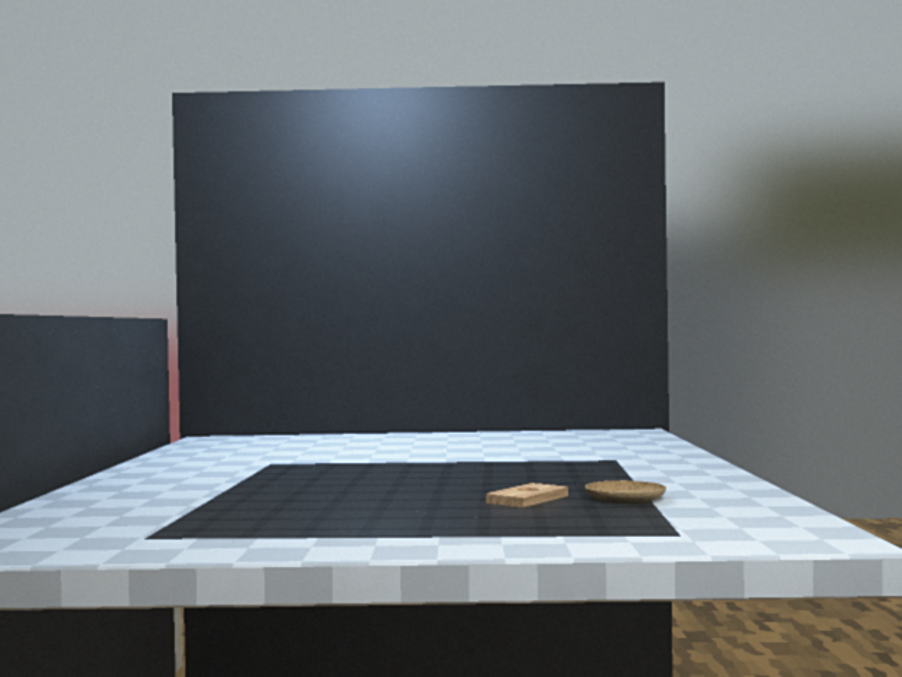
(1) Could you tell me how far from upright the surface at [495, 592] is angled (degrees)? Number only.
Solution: 0
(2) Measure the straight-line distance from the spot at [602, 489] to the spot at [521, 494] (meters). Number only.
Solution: 0.09
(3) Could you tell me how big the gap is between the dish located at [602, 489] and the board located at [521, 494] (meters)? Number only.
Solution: 0.02
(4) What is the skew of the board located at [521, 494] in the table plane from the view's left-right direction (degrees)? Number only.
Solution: 51
